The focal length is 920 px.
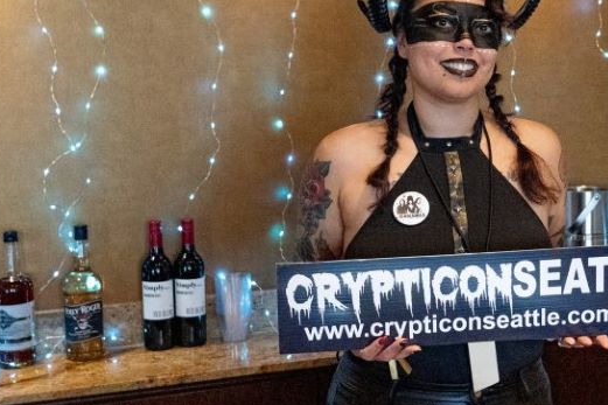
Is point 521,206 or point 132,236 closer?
point 521,206

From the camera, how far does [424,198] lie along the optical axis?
187 centimetres

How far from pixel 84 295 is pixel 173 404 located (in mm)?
397

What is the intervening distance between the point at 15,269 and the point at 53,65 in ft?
1.81

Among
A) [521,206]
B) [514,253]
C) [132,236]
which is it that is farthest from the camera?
[132,236]

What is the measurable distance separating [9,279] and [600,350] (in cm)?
166

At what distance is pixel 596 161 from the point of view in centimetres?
305

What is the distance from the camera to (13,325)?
239 cm

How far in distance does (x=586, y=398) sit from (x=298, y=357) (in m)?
0.92

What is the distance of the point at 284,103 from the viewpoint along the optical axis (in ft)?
8.86

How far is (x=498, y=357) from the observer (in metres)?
1.81

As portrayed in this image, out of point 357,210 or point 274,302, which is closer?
point 357,210

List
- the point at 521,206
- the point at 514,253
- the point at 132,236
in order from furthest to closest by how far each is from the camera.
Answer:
the point at 132,236
the point at 521,206
the point at 514,253

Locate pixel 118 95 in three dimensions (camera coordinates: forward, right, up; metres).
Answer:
(2.58, -0.51, 0.30)

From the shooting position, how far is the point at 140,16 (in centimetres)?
257

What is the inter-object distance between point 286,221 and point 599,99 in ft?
3.79

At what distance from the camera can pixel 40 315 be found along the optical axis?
8.37 ft

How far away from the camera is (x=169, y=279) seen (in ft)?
8.19

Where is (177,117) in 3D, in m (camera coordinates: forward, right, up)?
(2.63, -0.36, 0.24)

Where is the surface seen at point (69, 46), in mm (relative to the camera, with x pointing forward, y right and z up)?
(2530, -636, 427)

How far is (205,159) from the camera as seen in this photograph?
2.66 meters

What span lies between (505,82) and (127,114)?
120 centimetres

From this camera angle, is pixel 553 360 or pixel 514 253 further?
pixel 553 360
